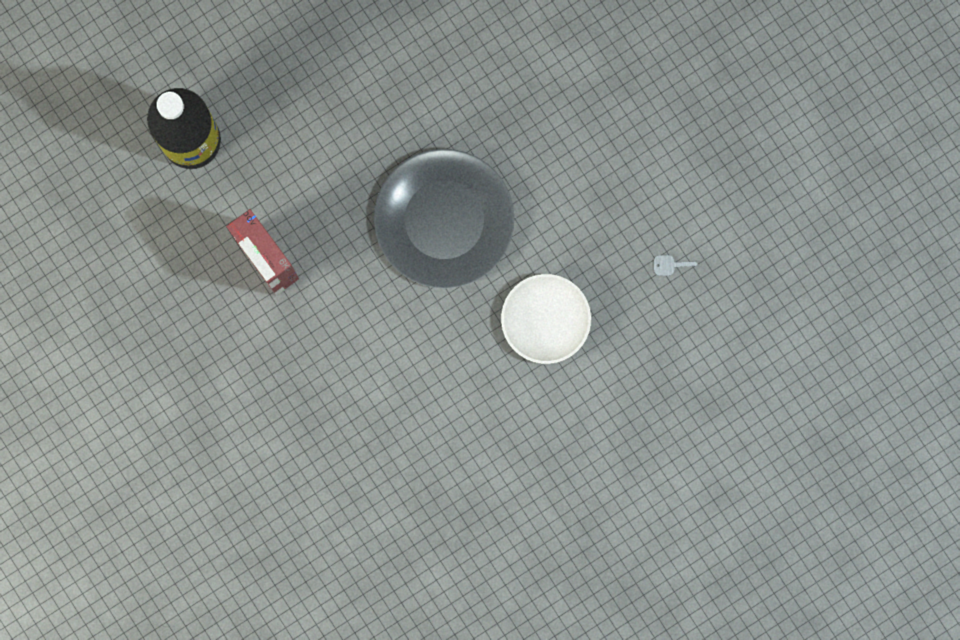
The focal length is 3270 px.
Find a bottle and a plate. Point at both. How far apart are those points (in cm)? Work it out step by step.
Bottle: pixel (184, 128), depth ≈ 394.3 cm
Plate: pixel (444, 218), depth ≈ 415.8 cm
Difference across the image ≈ 32.8 cm
Depth difference = 415.8 - 394.3 = 21.5 cm
Straight-line distance = √(difference across the image² + depth difference²) = √(32.8² + 21.5²) = 39.2 cm
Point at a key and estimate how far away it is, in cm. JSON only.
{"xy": [668, 265], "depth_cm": 415.5}
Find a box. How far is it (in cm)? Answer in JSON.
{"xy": [263, 252], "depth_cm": 397.8}
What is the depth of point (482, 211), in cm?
415.9
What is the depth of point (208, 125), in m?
3.984
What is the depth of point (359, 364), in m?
4.146
